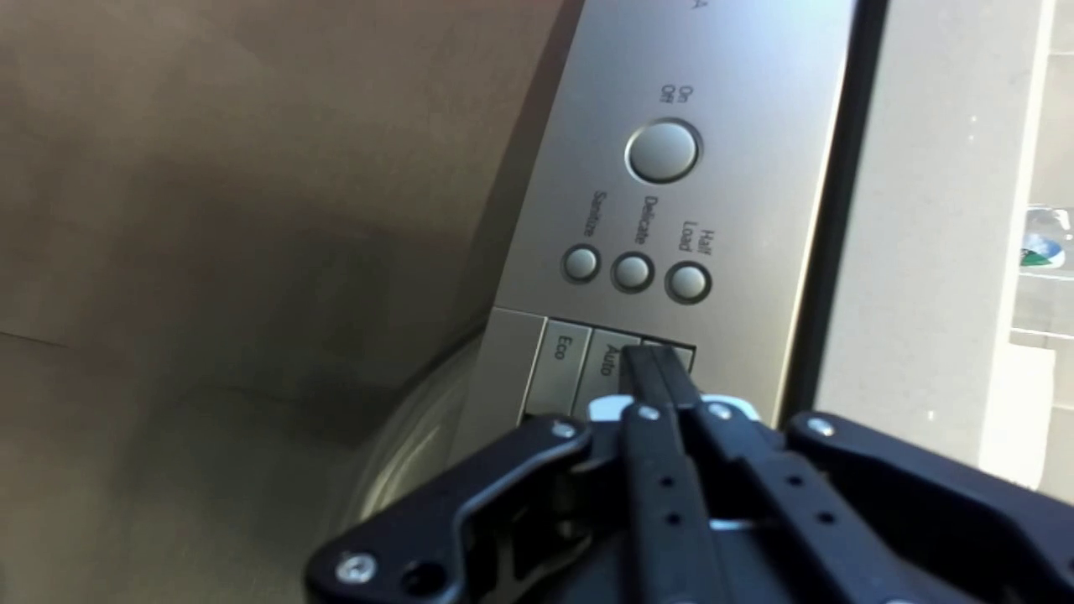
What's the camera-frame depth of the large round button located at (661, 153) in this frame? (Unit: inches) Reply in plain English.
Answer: The distance between the lens and the large round button located at (661, 153) is 7.7 inches.
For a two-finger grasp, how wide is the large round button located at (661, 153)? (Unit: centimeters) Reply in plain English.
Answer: The large round button located at (661, 153) measures 2.1 centimeters across.
